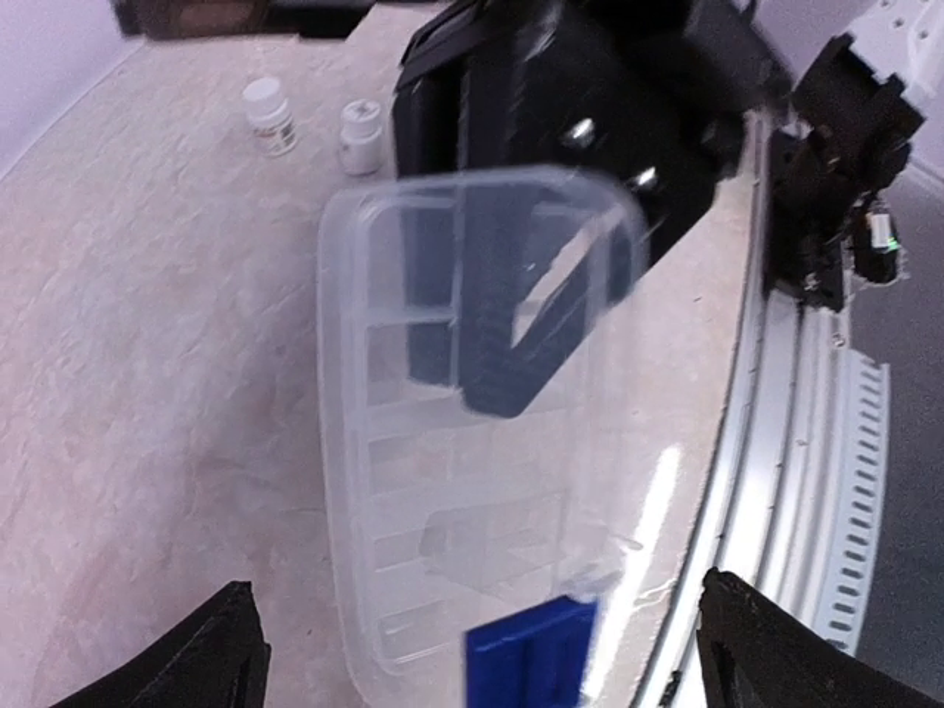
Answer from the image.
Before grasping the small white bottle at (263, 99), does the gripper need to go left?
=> yes
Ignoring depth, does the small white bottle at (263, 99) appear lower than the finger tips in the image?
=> no
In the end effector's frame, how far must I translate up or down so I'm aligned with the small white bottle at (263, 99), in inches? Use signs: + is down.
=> -4.3
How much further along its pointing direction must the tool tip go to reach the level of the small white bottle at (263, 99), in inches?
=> 12.2
